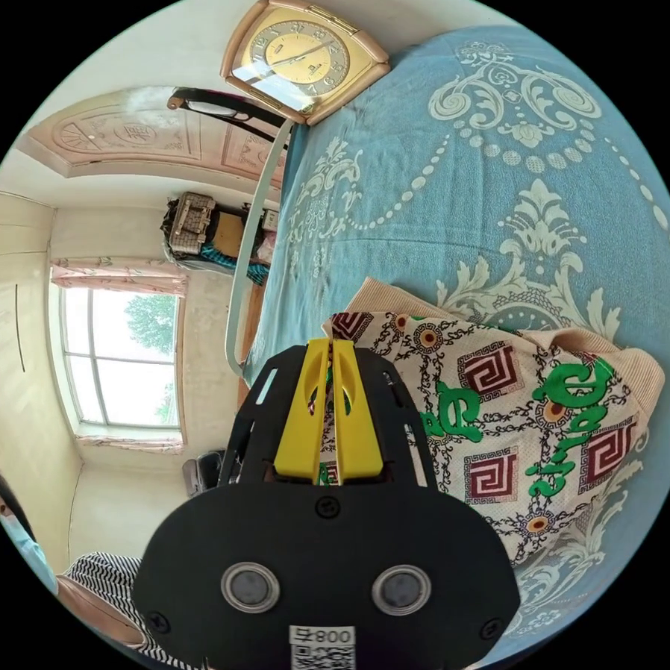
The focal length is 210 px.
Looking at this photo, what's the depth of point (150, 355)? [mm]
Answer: 2237 mm
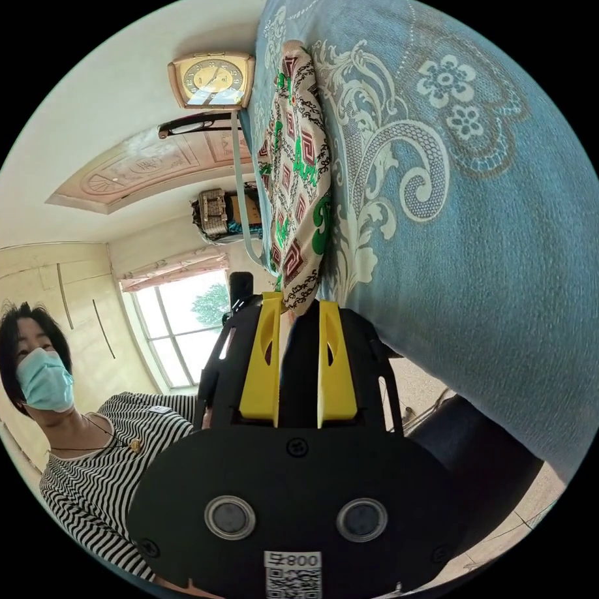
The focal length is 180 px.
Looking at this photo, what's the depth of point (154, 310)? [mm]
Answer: 2868 mm
